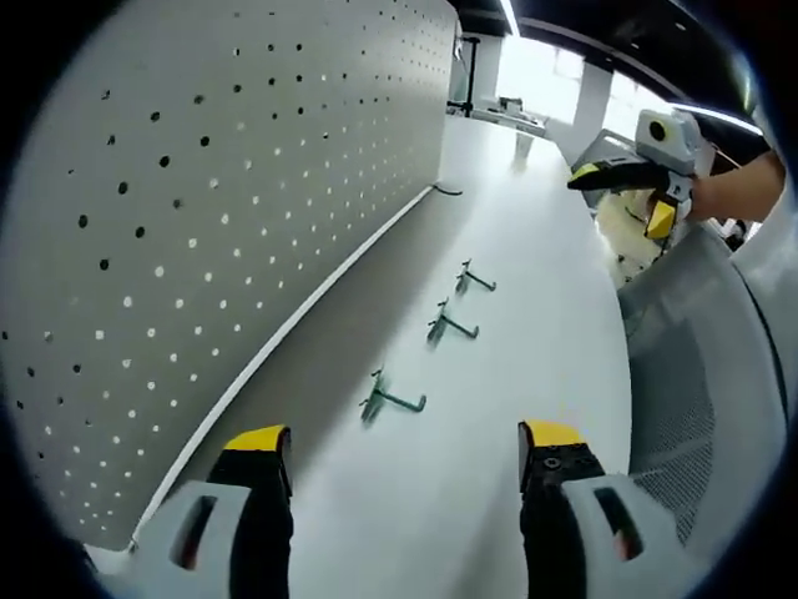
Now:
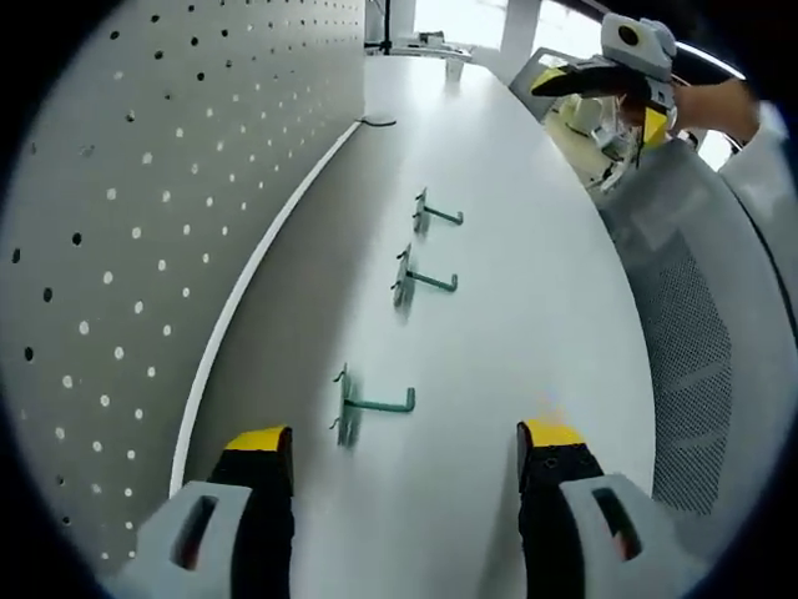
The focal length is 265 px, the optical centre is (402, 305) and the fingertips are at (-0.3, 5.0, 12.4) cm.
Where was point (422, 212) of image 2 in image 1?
[464, 275]
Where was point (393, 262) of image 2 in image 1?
[434, 307]
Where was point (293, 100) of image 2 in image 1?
[371, 148]
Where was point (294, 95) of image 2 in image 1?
[373, 143]
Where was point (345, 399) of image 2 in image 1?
[375, 389]
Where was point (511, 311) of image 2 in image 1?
[516, 362]
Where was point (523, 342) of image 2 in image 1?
[519, 386]
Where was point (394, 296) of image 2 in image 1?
[429, 330]
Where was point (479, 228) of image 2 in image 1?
[508, 296]
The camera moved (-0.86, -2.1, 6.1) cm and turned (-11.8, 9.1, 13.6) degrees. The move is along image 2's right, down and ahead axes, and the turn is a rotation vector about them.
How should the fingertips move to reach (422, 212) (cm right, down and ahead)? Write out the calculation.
Same point in image 1: (464, 275)
Lens distortion: too large to triangulate
Depth ≈ 20.9 cm
Right of the camera ≈ 1.6 cm
Down from the camera ≈ -7.6 cm
From the fingertips = (right, down, depth) - fingertips = (1.6, -7.6, 20.9) - (-0.3, 5.0, 12.4) = (1.9, -12.6, 8.5) cm
Would the fingertips close on that exact spot? no
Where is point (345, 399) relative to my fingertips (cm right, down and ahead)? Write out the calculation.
Same point in image 1: (375, 389)
Lens distortion: small
Without the rotation = (375, 389) rotated by (11.8, -9.1, -13.6) degrees = (348, 342)
Disparity in y = 342 - 399 = -57 px
Pixels from centre = 342 - 305 = 37 px
Depth = (focal length * move down - pixels from centre * move ahead) / disparity = (265 * (-2.1) - 37 * 6.1) / (-57) = (-556.5 - 225.7) / (-57) = -782.2 / (-57) = 13.7 cm
Right of the camera ≈ -3.2 cm
Down from the camera ≈ 5.2 cm
From the fingertips = (right, down, depth) - fingertips = (-3.2, 5.2, 13.7) - (-0.3, 5.0, 12.4) = (-2.9, 0.2, 1.3) cm
Would the fingertips close on that exact spot? maybe
